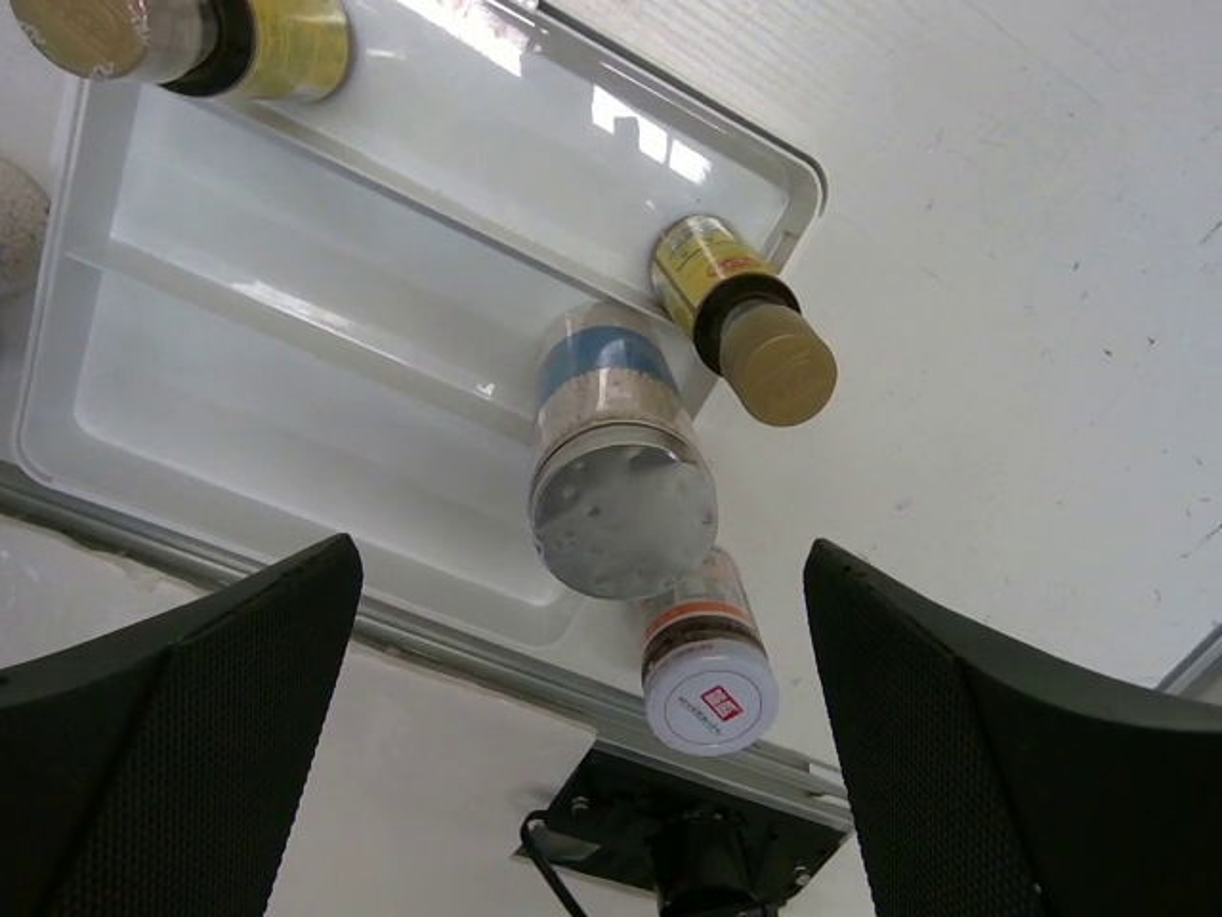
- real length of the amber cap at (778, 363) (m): 0.039
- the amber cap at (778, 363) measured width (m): 0.026
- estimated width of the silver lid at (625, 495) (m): 0.055
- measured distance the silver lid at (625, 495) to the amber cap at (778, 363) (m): 0.057
